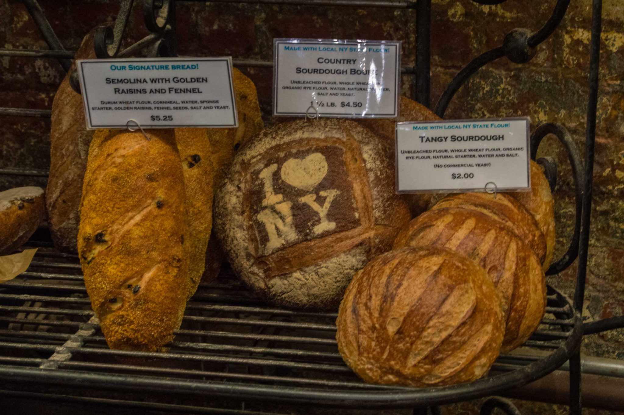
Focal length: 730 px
Judging by the image, how wide do you think the round sourdough boule at (307, 211) is?
A. 369 mm B. 106 mm C. 198 mm
=> C.
The round sourdough boule at (307, 211) and the laminated card sign at (158, 92): distance?
A. 306 mm B. 69 mm C. 113 mm D. 186 mm
=> D.
Please compute the straight-line distance between the loaf of bread at (68, 158) and the wrought iron scroll at (577, 185).
A. 261 mm B. 538 mm
=> B.
